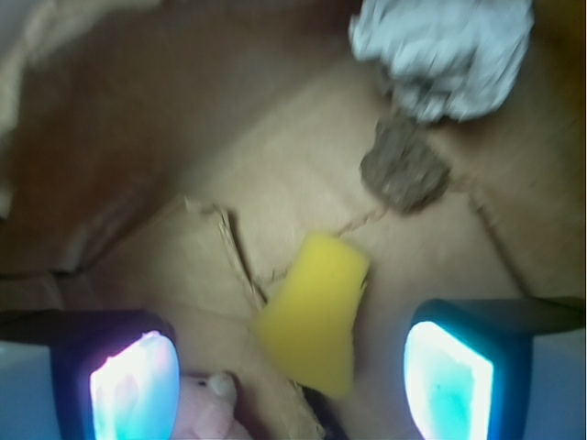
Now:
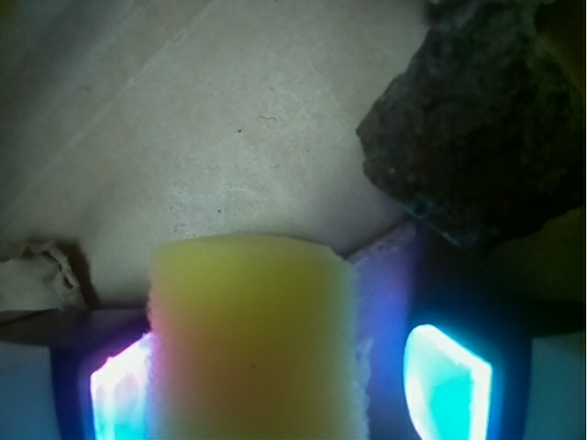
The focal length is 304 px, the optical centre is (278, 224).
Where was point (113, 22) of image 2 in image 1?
[267, 109]
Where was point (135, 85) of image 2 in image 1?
[274, 136]
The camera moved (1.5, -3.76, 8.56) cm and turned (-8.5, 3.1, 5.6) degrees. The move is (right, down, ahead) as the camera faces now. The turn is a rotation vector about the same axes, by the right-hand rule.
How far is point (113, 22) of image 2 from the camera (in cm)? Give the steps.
Match in image 1: (267, 109)
Lens distortion: too large to triangulate
Depth: about 6.2 cm
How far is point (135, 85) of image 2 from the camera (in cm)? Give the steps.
Match in image 1: (274, 136)
Lens distortion: small
Without the rotation = (274, 136) rotated by (8.5, -3.1, -5.6) degrees = (245, 86)
Disparity in x = 245 - 135 = 110 px
Pixels from centre = 245 - 278 = -33 px
Depth = (focal length * move right - pixels from centre * move ahead) / disparity = (304 * 1.5 - (-33) * 8.56) / 110 = (456 - (-282.48)) / 110 = 738.48 / 110 = 6.7 cm
